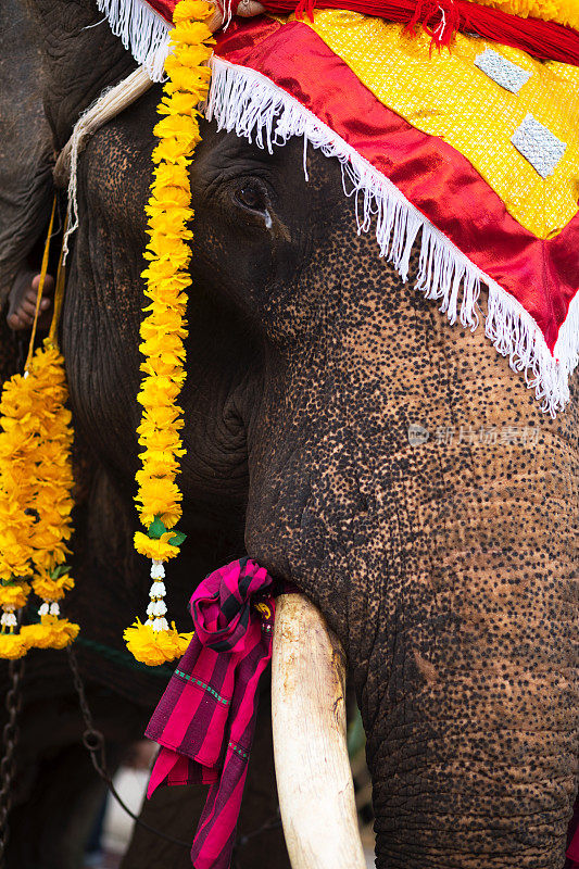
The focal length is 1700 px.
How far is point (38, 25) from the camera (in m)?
2.874
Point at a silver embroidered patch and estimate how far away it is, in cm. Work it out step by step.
Position in the image: (538, 146)
Edge pixels: (523, 122), (554, 169)
Size in pixels = √((554 − 523)² + (169 − 122)²) = 56 px
Real size ≈ 8.2 cm
Depth = focal length × real size / size in pixels = 1700 × 8.2 / 56 = 248.9 cm
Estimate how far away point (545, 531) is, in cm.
225.8
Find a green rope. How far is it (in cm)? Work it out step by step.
Position in the image: (124, 658)
Edge pixels: (76, 639), (172, 675)
Size in pixels = √((172 − 76)² + (675 − 639)²) = 103 px
Real size ≈ 21.8 cm
Depth = focal length × real size / size in pixels = 1700 × 21.8 / 103 = 359.8 cm
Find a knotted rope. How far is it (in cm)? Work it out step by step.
Position in the image: (86, 131)
Edge pixels: (64, 262), (140, 66)
Size in pixels = √((140 − 64)² + (262 − 66)²) = 210 px
Real size ≈ 34.1 cm
Depth = focal length × real size / size in pixels = 1700 × 34.1 / 210 = 276.0 cm
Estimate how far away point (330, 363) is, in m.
2.398
